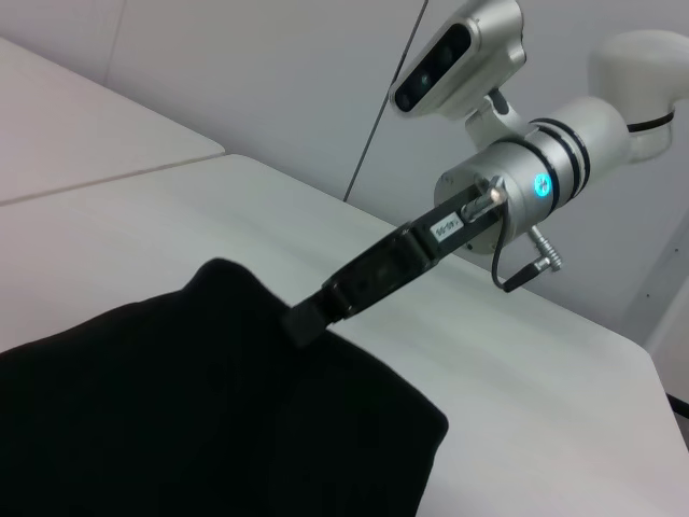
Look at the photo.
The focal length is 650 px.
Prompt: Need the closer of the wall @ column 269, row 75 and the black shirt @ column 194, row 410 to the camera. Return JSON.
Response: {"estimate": "black shirt"}

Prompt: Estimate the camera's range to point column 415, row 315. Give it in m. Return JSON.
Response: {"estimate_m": 0.625}

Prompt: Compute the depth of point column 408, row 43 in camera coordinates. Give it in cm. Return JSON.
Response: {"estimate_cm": 81.5}

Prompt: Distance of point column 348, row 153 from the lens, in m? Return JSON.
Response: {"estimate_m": 0.878}

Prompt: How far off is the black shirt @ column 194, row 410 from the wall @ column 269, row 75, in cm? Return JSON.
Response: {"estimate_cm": 63.1}

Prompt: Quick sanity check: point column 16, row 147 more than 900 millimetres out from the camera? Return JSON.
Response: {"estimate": false}

